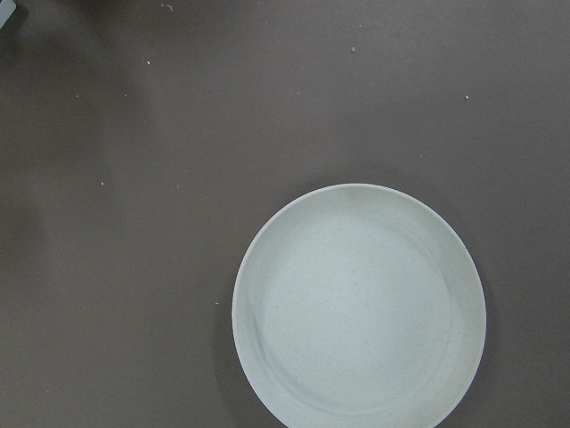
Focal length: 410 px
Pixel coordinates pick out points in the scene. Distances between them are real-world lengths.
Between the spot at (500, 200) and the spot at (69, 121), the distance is 380 mm.
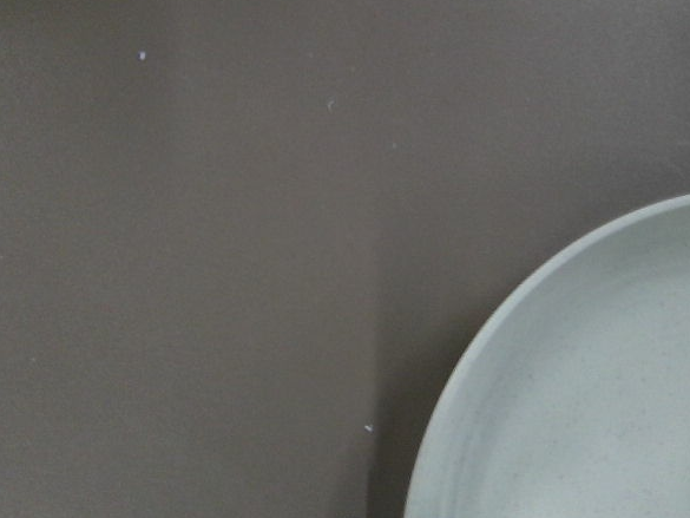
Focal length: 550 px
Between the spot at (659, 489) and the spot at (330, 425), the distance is 102 mm.
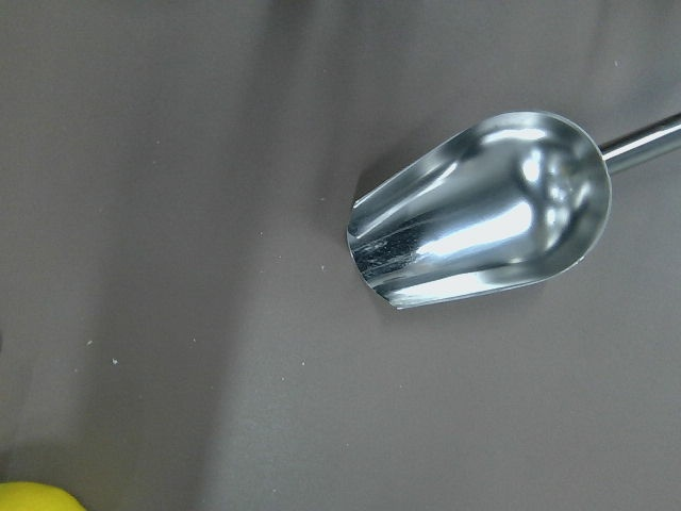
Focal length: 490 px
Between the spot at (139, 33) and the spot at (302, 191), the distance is 133 mm.
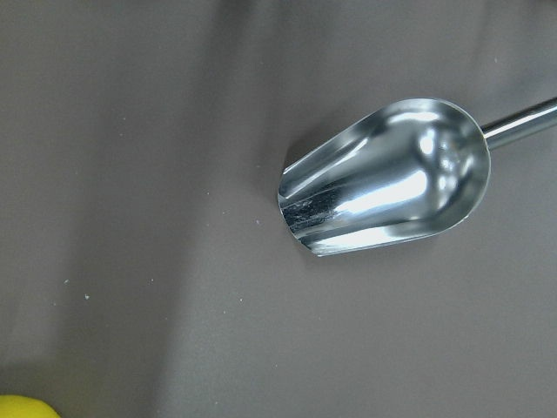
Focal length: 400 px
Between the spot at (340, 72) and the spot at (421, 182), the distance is 102 mm.
